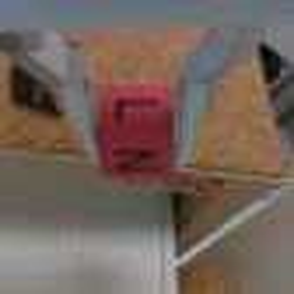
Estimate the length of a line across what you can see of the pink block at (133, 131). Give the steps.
Actual size ~ 3.8 cm
Edge pixels: (99, 131), (173, 131)
Size in the image = 173 - 99 = 74 px
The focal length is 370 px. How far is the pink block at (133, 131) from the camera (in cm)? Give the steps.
Distance from the camera = focal length * actual size / size in the image = 370 * 3.8 / 74 = 19.0 cm
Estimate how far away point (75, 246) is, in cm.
32.1
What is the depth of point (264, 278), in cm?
38.5
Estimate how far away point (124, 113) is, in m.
0.194
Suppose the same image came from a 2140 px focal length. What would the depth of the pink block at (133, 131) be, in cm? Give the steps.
Distance from the camera = focal length * actual size / size in the image = 2140 * 3.8 / 74 = 109.9 cm
